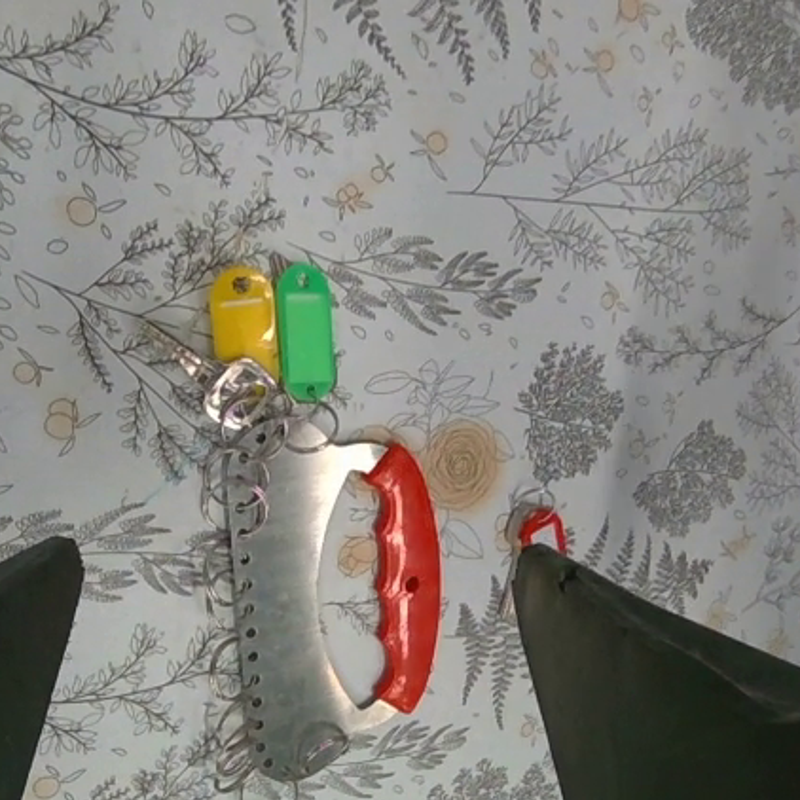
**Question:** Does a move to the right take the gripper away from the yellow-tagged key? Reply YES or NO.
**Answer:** YES

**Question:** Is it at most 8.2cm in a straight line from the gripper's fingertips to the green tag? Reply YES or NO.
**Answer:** NO

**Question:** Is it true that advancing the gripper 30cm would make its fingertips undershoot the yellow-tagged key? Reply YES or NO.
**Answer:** NO

